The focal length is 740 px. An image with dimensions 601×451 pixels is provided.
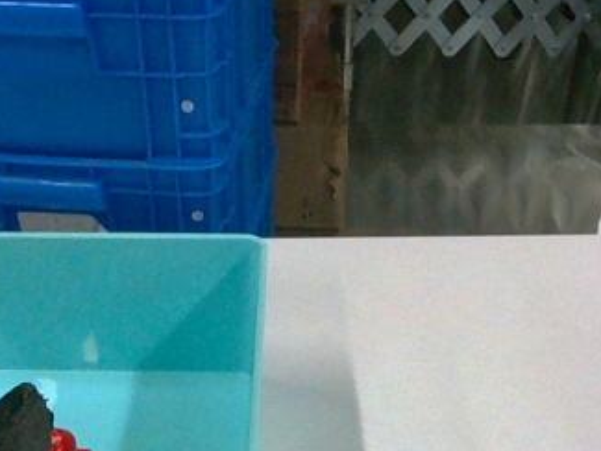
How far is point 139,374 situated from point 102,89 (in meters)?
0.27

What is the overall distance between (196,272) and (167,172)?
23.2cm

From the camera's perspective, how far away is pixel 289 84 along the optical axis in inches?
41.69

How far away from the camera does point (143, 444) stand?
426 mm

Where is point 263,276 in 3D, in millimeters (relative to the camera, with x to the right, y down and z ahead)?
(-21, 28, 406)

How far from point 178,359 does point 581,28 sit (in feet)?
4.34

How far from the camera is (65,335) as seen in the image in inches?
18.38

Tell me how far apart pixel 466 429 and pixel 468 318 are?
0.379ft

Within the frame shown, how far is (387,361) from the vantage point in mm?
507

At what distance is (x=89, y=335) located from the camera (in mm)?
467

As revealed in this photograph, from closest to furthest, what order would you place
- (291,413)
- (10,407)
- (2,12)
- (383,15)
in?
(10,407)
(291,413)
(2,12)
(383,15)

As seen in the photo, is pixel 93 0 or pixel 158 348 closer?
pixel 158 348

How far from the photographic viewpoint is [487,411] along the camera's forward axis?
0.47 metres

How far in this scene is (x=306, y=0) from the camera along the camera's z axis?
105.2 cm

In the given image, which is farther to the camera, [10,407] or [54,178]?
[54,178]

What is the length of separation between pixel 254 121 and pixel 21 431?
76.2cm

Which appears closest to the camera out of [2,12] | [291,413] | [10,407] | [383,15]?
[10,407]

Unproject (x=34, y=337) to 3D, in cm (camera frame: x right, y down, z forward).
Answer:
(-16.9, 7.1, 46.8)

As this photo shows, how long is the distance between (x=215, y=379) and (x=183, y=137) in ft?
0.83

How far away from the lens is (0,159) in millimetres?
667

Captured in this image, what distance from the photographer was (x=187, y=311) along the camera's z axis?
460 millimetres

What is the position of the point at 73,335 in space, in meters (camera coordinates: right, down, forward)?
(-0.144, 0.070, 0.467)

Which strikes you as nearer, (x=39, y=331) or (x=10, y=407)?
(x=10, y=407)
